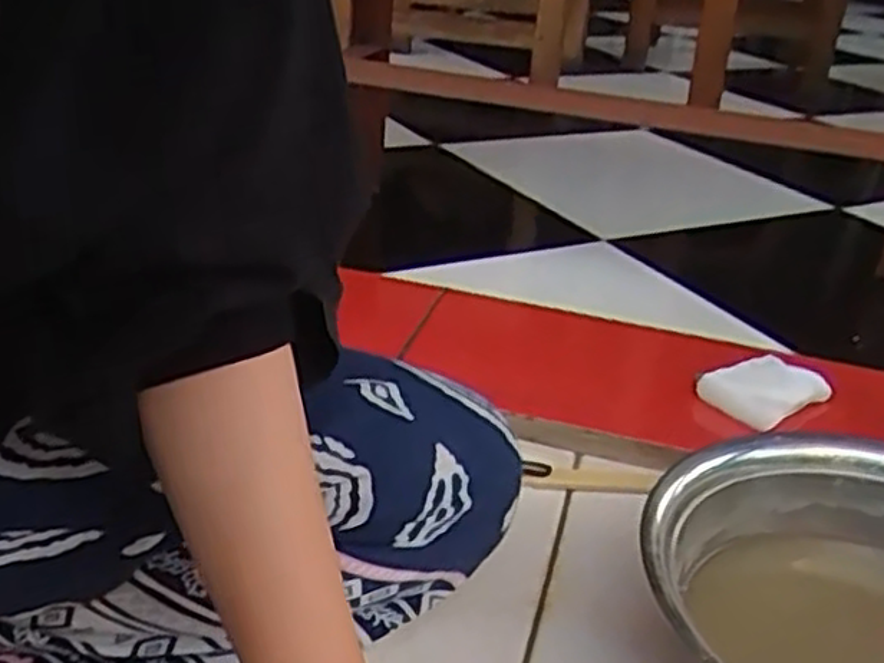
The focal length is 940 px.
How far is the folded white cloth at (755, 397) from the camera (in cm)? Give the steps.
Endpoints: (714, 408), (822, 375)
Real size: about 9.1 cm
Apparent size = sqrt((822 - 714)^2 + (408 - 375)^2) = 113 px
Distance = focal length * real size / apparent size = 940 * 9.1 / 113 = 75.7 cm
